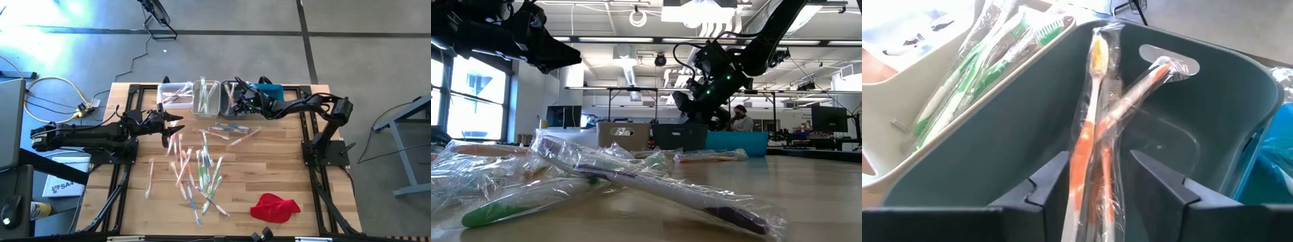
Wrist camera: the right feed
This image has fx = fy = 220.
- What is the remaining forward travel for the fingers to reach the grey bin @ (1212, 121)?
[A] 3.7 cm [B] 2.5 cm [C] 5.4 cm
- [C]
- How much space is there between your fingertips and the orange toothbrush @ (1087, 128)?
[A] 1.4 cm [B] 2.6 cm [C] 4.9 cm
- [C]
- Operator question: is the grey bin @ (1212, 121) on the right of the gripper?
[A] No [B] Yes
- [B]
